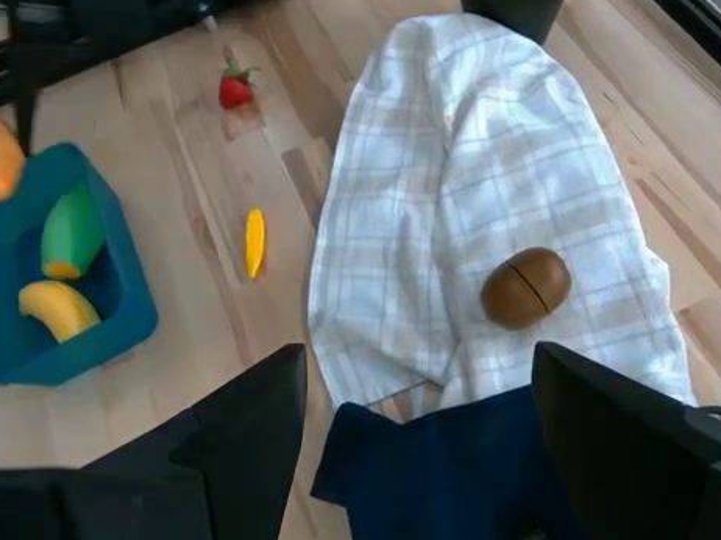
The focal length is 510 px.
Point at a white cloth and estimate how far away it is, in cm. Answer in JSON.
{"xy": [478, 177], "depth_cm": 42.9}
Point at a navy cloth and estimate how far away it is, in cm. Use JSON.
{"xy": [442, 481], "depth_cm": 32.3}
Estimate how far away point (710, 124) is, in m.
0.45
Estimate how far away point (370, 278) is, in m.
0.43
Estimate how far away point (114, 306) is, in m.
0.44
